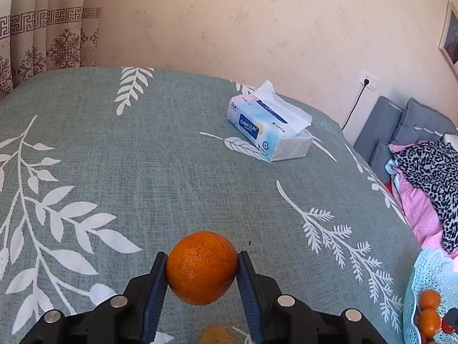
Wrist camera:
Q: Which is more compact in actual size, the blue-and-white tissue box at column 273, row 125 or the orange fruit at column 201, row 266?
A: orange fruit
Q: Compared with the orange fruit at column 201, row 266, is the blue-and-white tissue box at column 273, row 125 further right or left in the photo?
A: right
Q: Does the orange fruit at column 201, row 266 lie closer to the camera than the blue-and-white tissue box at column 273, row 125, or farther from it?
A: closer
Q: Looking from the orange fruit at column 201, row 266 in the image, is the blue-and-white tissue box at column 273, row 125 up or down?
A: up
